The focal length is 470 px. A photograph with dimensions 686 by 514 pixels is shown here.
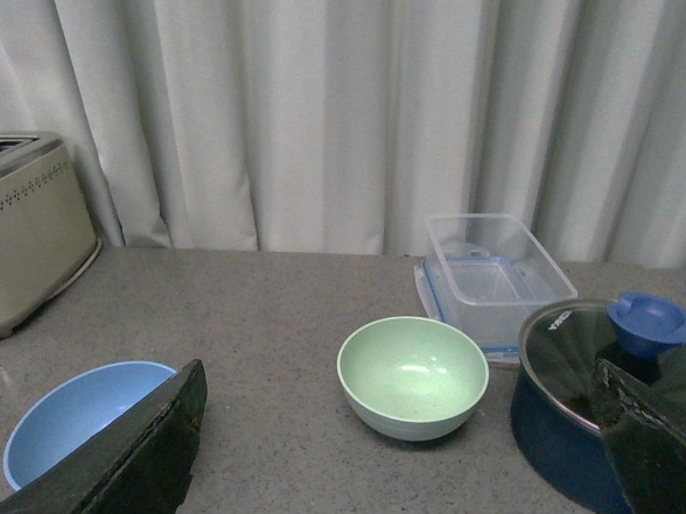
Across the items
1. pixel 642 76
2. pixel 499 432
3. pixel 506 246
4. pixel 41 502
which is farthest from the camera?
pixel 506 246

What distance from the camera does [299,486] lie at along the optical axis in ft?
1.213

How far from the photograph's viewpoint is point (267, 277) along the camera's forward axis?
0.658 meters

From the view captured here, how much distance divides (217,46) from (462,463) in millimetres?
531

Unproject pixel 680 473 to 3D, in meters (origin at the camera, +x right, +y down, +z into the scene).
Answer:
(0.056, 0.036, 0.074)

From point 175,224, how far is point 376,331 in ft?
1.365

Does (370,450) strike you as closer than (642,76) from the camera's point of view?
Yes

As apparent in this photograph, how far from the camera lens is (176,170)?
2.217 ft

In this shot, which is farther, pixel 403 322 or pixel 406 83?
pixel 406 83

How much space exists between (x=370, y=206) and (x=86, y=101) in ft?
1.287

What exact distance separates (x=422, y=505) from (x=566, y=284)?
271mm

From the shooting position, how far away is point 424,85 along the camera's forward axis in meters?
0.588

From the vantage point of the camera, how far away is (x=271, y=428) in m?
0.421

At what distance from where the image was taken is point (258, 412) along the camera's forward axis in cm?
43.9

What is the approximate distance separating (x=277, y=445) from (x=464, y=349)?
0.634 feet

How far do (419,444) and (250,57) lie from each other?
49.3 centimetres

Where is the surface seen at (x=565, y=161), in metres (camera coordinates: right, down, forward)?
(0.312, -0.134, 0.647)

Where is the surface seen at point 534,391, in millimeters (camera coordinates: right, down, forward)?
(148, 104, 352)

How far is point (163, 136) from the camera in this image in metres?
0.653

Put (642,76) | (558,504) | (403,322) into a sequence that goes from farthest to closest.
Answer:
(642,76) > (403,322) > (558,504)

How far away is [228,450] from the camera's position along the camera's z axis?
0.402 m

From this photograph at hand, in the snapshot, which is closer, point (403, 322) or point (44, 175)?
point (403, 322)

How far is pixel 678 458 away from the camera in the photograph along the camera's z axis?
75 mm
